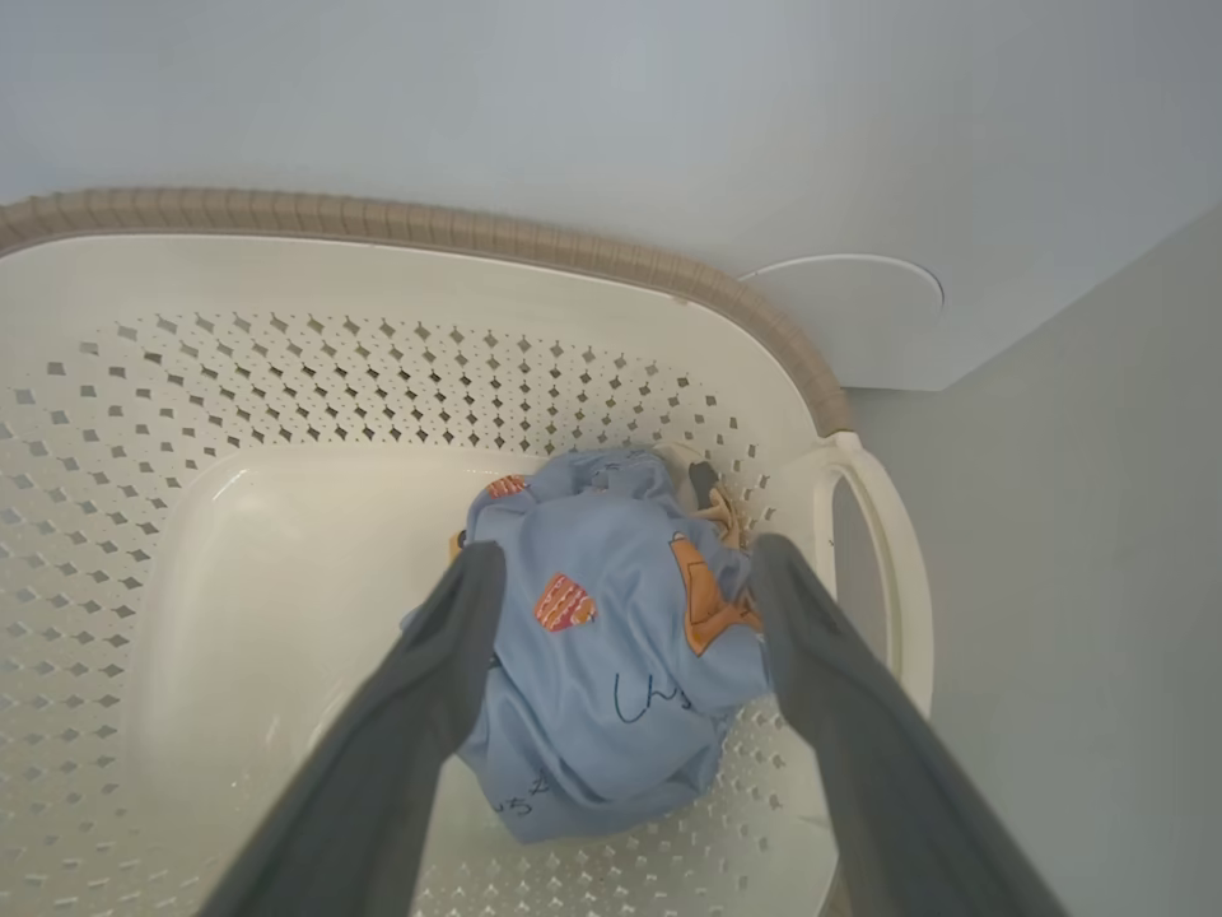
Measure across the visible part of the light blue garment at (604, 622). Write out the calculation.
True span: about 14.2 cm
Endpoints: (587, 452), (625, 827)
Apparent span = sqrt((625 - 587)^2 + (827 - 452)^2) = 377 px
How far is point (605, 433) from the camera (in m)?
0.28
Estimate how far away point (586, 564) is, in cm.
20.1
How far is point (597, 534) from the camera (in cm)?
20.3
